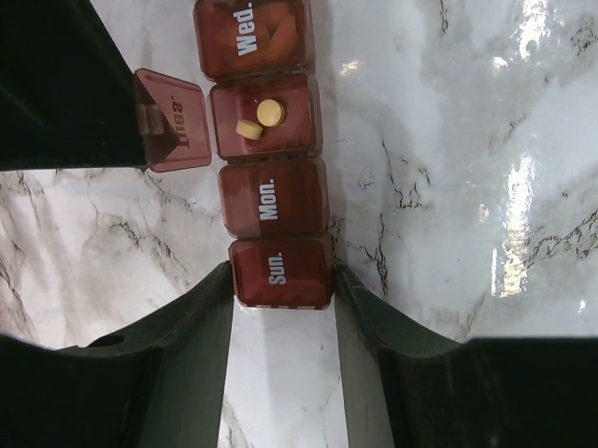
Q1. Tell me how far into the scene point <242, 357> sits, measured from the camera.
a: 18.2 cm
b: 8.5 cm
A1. a

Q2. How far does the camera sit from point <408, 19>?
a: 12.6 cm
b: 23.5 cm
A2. a

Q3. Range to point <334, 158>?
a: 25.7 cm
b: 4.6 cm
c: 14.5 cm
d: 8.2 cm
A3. c

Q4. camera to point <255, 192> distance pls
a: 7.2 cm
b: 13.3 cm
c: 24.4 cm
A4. b

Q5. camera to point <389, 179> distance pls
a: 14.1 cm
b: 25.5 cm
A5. a

